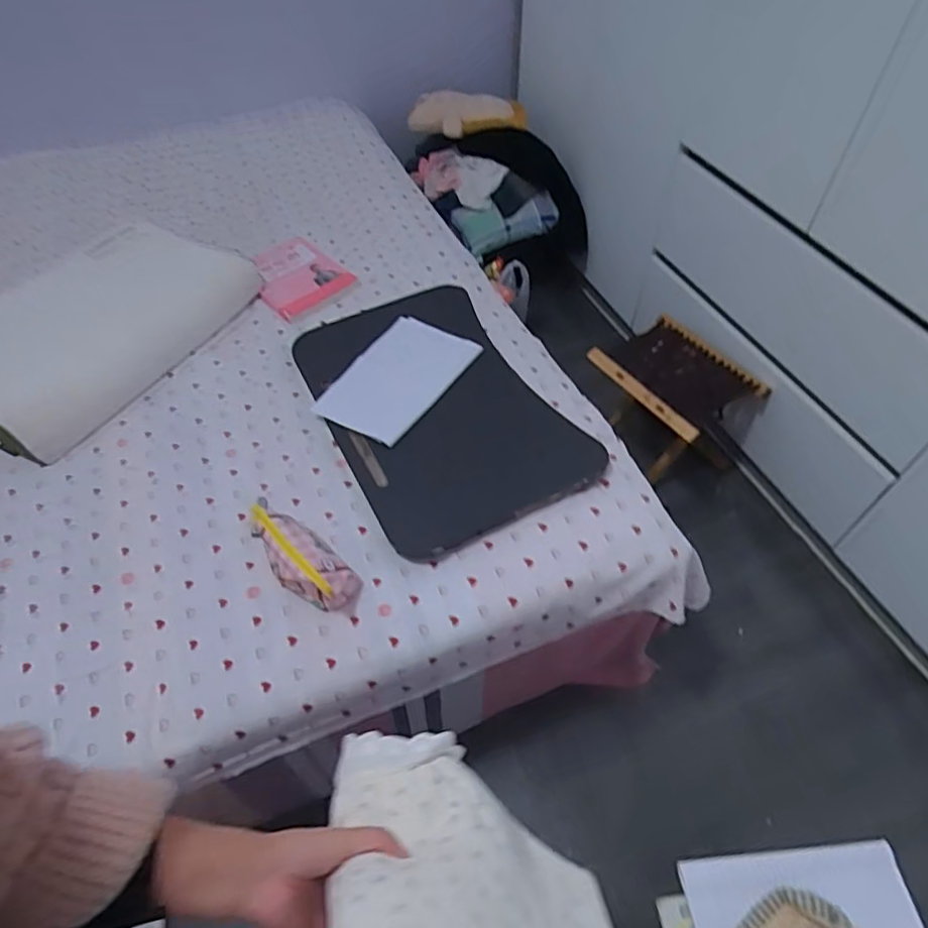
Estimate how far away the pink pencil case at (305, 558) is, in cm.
90.3
